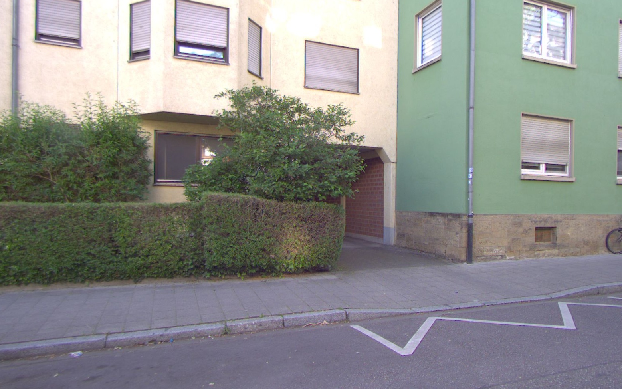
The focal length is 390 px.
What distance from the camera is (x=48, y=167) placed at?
7.11 meters

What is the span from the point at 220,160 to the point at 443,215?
5.61 meters

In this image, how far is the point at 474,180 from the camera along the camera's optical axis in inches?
371

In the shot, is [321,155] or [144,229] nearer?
[144,229]

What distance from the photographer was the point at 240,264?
7.17m

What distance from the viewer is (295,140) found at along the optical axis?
7535mm

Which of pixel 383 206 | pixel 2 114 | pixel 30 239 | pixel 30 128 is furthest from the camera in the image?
pixel 383 206

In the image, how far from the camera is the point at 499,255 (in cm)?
962

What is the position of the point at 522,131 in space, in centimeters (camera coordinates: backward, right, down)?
(-1008, 552, -158)

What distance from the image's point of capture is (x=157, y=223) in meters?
6.88

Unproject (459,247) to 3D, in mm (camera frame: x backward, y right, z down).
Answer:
(-9291, 3563, 1226)

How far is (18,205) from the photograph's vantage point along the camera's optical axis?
20.1 ft

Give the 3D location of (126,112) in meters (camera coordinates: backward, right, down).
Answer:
(-8.15, -3.74, -1.59)

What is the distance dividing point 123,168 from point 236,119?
7.86 ft

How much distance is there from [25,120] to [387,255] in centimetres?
807

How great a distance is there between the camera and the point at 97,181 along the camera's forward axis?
746 cm

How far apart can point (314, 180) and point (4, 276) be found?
5141 millimetres

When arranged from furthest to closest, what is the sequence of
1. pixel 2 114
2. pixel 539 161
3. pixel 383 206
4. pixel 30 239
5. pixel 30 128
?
pixel 383 206 > pixel 539 161 > pixel 2 114 > pixel 30 128 > pixel 30 239

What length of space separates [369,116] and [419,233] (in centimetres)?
367

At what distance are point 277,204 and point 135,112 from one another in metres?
4.15

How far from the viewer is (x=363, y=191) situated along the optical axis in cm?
1362

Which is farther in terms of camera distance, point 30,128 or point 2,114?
point 2,114
